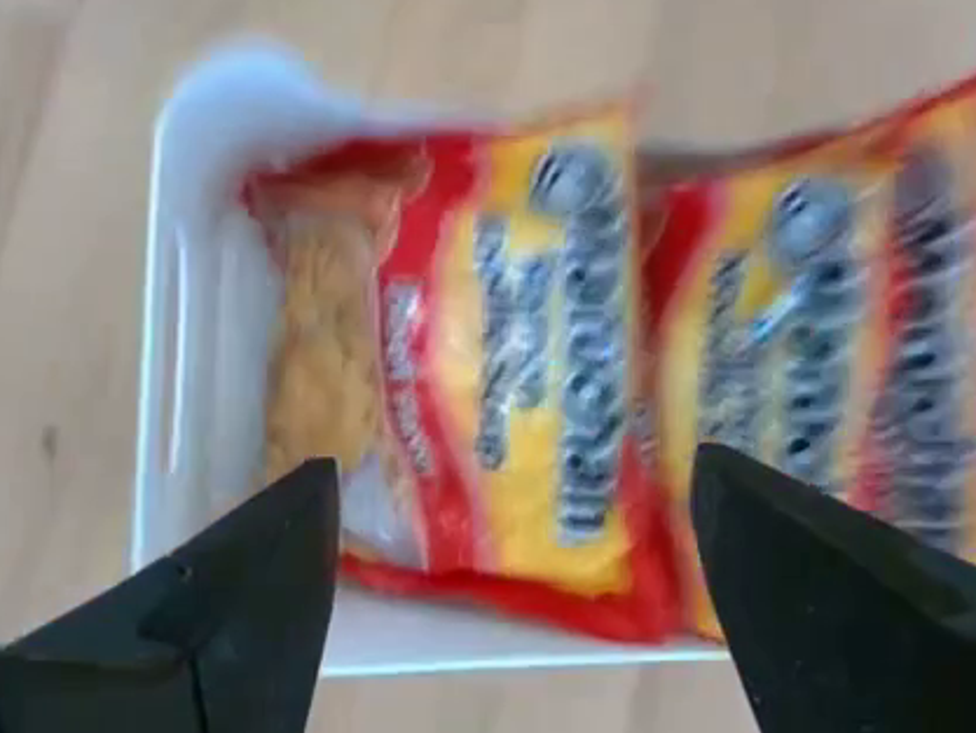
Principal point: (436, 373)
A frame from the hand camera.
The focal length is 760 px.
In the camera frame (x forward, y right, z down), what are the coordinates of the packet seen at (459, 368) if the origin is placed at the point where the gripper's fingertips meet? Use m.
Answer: (0.081, -0.003, -0.019)
